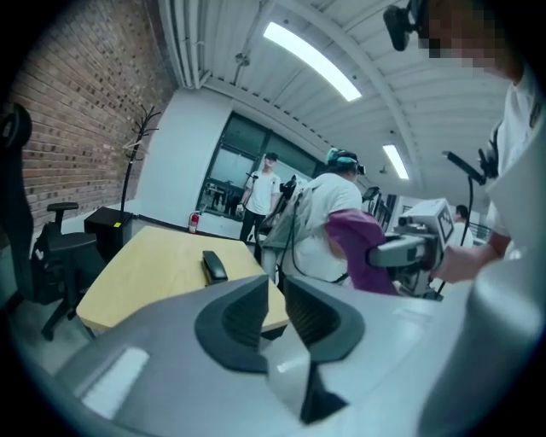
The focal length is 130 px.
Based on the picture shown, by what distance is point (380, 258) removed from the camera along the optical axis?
12.6 centimetres

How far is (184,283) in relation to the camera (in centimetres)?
31.5

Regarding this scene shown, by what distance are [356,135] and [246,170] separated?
7.767 ft

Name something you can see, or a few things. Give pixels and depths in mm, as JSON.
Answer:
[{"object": "telephone", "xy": [215, 265], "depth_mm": 363}]

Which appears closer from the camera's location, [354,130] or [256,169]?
[354,130]

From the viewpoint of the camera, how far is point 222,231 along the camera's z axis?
2536 millimetres

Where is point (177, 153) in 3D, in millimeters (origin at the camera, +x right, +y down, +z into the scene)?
(-1673, -1054, 1789)

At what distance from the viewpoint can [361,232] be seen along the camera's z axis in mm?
149

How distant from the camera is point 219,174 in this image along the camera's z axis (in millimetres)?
2460

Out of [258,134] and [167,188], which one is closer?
[167,188]

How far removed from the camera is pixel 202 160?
2026 mm

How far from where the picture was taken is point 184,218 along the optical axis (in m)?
2.11

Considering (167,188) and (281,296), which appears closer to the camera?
(281,296)

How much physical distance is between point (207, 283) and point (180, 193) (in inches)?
89.23

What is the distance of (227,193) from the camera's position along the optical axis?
2.63m

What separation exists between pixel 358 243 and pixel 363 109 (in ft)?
7.85

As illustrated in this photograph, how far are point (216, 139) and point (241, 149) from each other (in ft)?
1.95

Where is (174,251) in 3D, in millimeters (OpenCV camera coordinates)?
(-420, 154, 449)
